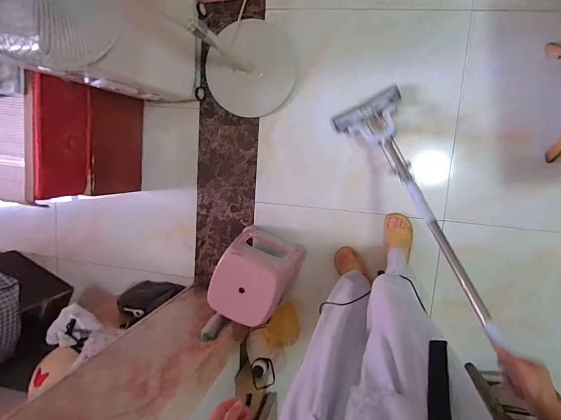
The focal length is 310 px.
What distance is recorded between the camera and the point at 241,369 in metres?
1.444

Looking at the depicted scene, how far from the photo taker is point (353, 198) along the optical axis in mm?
1307

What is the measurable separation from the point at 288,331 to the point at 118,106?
3.885 feet

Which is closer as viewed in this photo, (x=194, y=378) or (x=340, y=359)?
(x=340, y=359)

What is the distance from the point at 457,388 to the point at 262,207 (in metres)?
1.050

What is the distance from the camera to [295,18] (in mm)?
1188

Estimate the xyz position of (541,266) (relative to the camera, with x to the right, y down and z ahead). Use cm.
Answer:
(106.8, 23.2, 118.6)

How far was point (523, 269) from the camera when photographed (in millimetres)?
1201

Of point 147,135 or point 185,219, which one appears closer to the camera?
point 147,135

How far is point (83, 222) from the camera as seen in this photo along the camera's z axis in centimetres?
164.9

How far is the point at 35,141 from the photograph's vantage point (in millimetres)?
1125

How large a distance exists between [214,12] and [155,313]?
127.3 centimetres

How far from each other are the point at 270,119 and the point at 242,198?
0.370 meters

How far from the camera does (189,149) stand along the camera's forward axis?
1674mm

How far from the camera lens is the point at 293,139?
52.78 inches

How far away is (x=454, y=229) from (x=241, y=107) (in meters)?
1.041

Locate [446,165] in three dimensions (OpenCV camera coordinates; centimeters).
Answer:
(68.4, -18.4, 122.2)

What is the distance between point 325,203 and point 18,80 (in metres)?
1.138

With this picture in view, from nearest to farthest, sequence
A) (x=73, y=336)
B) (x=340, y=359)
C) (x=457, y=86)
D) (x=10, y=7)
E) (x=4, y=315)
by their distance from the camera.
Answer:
(x=340, y=359)
(x=10, y=7)
(x=457, y=86)
(x=73, y=336)
(x=4, y=315)

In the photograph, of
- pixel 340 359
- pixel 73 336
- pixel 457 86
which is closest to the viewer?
pixel 340 359

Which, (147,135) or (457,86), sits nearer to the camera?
(457,86)

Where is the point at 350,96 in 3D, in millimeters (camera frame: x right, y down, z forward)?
(291, -464, 1248)

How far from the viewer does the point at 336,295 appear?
1.082 meters
